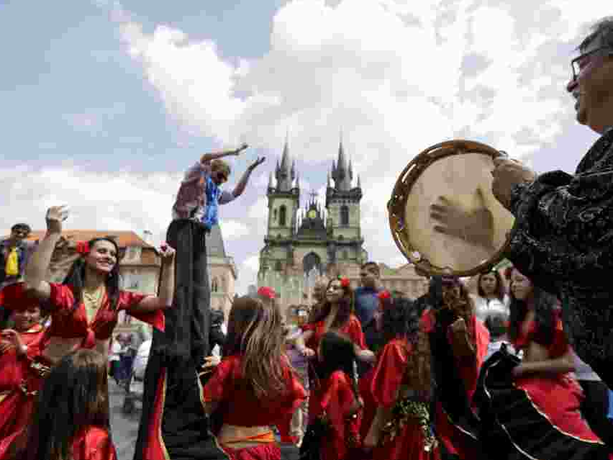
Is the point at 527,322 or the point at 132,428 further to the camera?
the point at 132,428

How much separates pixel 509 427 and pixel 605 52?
2431 millimetres

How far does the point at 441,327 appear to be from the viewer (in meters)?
4.26

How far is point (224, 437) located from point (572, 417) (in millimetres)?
2199

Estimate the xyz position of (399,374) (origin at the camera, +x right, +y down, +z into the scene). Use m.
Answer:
(0.74, 1.15, 3.93)

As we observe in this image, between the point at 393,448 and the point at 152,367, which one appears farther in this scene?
the point at 393,448

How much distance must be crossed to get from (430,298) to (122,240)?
59626 mm

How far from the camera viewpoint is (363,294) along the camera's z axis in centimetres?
680

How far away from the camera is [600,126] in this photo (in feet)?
5.31

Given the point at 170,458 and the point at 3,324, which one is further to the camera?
the point at 3,324

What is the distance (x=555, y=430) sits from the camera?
2.97 meters

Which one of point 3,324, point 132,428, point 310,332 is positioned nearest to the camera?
point 3,324

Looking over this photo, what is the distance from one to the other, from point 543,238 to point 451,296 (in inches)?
117

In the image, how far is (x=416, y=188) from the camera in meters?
2.54

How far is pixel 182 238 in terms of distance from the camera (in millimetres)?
3359

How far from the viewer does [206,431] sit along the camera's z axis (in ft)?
10.1

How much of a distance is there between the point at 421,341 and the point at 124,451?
386cm

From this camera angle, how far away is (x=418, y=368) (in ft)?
12.9

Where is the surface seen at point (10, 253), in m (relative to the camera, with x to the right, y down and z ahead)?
(-3.59, 0.28, 6.18)

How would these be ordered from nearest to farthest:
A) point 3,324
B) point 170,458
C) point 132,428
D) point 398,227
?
1. point 398,227
2. point 170,458
3. point 3,324
4. point 132,428

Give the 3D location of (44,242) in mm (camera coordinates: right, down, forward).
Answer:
(-1527, 72, 2963)

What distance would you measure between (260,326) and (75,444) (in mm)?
1244

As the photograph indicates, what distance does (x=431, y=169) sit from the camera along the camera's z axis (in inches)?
98.6
